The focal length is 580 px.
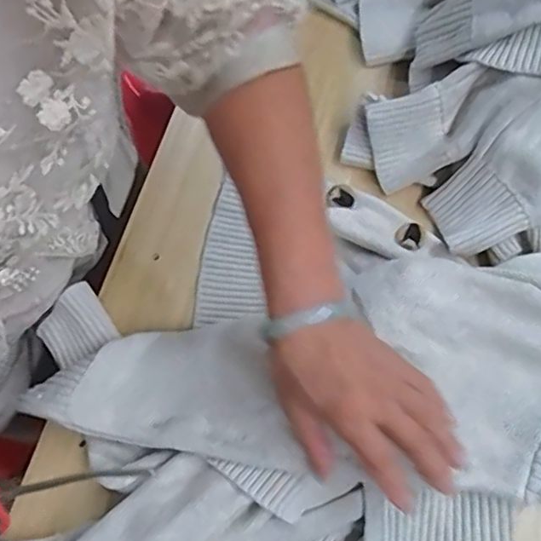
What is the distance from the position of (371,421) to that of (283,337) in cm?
8.0

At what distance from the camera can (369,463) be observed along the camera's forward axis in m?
0.373

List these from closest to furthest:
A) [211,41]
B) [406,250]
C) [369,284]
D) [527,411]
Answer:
1. [211,41]
2. [527,411]
3. [369,284]
4. [406,250]

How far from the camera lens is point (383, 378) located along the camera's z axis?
380 millimetres

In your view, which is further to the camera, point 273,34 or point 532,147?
point 532,147

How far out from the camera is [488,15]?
0.534 meters

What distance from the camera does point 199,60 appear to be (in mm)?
364

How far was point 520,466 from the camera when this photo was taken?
40.0 cm

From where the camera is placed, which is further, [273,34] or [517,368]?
[517,368]

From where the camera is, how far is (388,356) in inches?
15.65

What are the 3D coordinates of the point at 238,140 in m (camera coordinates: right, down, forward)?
(-0.020, -0.083, 0.383)

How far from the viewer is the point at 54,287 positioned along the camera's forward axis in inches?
18.70

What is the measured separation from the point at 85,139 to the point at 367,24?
0.417 meters

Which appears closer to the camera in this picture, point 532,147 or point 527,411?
point 527,411

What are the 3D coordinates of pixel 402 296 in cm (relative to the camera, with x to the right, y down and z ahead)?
(10.2, 2.0, 44.4)

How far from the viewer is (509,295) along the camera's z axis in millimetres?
431

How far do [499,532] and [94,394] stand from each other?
12.89 inches

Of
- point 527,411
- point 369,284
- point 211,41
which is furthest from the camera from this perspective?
point 369,284

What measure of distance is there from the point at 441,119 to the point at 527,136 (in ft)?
0.279

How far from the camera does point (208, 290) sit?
0.547 metres

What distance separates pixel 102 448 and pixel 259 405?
14.1cm

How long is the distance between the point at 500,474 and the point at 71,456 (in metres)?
0.344

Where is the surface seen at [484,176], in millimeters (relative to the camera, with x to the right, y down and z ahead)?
(192, -83, 516)
